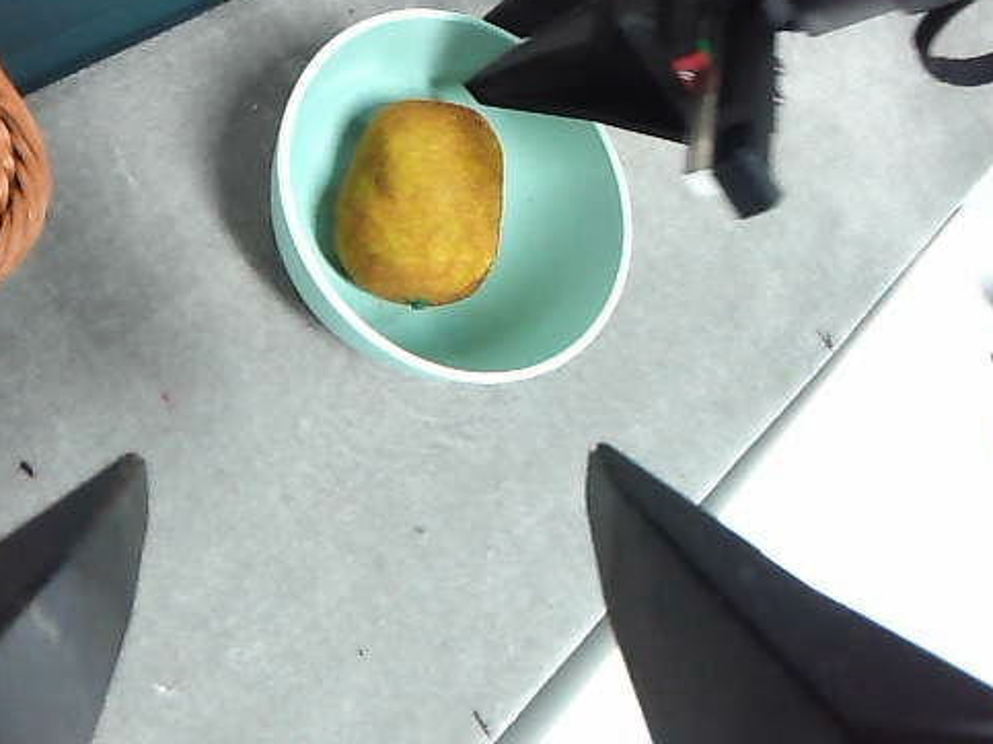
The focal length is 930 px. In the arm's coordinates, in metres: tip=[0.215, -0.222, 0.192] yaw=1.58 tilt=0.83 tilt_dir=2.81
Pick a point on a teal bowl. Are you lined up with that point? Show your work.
Teal bowl: at (549, 292)
Going straight down, the gripper lands at: (170, 576)
Error right in the picture ≈ 0.112 m
Error up in the picture ≈ 0.089 m
Picture right, in the arm's axes = (cos(yaw), sin(yaw)) = (cos(1.58), sin(1.58)) = (-0.009, 1.000)
Picture up, in the arm's axes = (-sin(yaw), cos(yaw)) = (-1.000, -0.009)
Move = error right × picture right + error up × picture up = 0.112 × (-0.009, 1.000) + 0.089 × (-1.000, -0.009) = (-0.090, 0.111) m
New position = tip + move = (0.215, -0.222) + (-0.090, 0.111) = (0.125, -0.111) m
Distance to move = √((-0.090)² + 0.111²) = 0.143 m
Lined up (within 0.02 m)? 0.143 ≥ 0.02, so no
